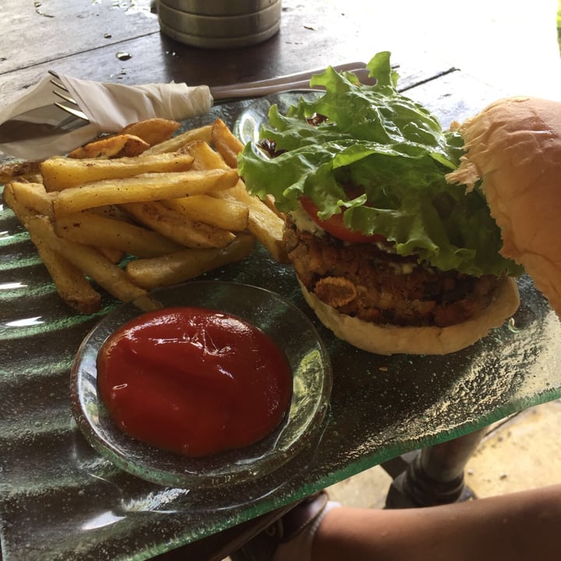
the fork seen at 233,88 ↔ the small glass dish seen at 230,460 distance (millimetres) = 266
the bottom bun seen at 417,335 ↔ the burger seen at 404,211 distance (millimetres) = 53
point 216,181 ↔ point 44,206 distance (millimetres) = 73
